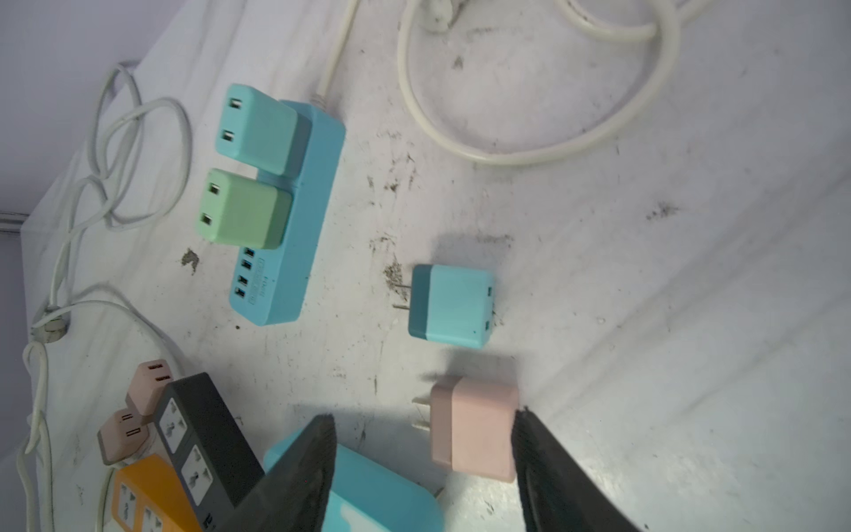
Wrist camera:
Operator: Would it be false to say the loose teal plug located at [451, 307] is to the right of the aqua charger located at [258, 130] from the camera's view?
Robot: No
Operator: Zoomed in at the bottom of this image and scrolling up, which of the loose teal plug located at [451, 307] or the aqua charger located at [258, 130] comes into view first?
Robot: The loose teal plug
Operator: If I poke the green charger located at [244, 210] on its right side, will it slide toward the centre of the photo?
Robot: No
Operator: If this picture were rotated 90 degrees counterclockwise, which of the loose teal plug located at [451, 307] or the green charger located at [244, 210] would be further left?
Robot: The green charger
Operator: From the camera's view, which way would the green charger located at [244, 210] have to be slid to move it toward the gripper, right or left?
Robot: Right
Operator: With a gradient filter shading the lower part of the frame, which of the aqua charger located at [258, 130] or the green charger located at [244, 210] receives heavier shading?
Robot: The green charger
